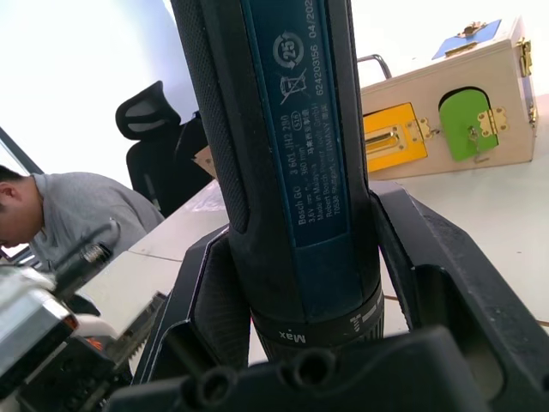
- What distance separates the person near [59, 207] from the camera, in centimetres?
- approx. 86.0 cm
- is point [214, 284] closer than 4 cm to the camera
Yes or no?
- no
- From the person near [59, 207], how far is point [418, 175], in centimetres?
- approx. 86.3 cm
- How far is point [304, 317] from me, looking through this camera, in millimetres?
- approx. 76 mm
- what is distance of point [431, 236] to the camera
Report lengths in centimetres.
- approx. 6.2 cm
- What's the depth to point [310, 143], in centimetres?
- approx. 6.2 cm
